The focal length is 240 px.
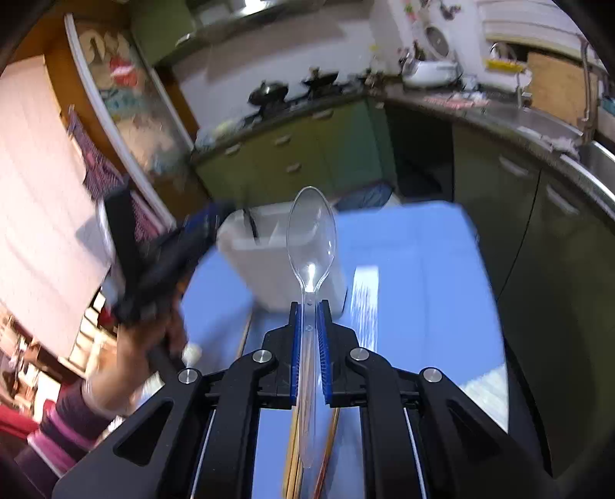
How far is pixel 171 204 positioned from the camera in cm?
115.9

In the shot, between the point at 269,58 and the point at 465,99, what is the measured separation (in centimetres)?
157.5

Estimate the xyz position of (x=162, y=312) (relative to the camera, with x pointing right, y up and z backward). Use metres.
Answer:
(-0.132, -0.055, -0.185)

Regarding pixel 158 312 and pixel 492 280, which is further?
pixel 492 280

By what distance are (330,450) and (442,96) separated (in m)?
1.200

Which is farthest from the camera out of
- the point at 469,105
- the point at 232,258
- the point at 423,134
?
the point at 423,134

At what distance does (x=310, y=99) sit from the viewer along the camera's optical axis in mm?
1423

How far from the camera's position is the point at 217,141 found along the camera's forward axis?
4.939 ft

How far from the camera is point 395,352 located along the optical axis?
0.890 ft

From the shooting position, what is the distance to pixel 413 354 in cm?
26.0

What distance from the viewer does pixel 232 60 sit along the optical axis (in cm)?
139.7

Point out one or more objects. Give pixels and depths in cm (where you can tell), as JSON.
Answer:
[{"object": "holder", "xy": [261, 269], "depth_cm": 29.4}, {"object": "clear plastic spoon", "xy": [311, 238]}]

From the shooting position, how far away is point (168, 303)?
0.187 m

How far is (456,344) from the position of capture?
0.243 meters

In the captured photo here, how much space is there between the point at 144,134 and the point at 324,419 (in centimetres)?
150.5

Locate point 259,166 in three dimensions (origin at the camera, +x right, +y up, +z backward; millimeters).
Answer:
(-322, 605, -1558)

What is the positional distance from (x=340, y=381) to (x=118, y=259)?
179 mm

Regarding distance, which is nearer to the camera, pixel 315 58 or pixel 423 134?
pixel 423 134
